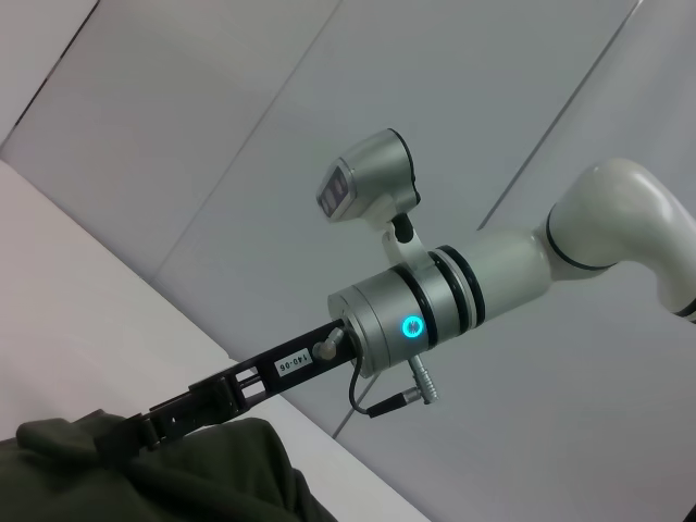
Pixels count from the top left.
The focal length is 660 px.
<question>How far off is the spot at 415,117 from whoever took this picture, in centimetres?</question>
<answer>93.7 cm.</answer>
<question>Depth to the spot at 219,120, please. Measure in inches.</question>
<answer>The spot at 219,120 sits about 40.5 in away.</answer>
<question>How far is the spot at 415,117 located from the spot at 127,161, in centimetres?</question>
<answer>Just about 46.8 cm.</answer>
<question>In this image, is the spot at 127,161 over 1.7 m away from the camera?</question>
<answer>No</answer>
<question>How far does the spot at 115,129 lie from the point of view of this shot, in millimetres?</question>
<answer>1079 mm from the camera.</answer>
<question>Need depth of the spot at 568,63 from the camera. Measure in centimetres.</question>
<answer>About 88.7 cm from the camera.</answer>
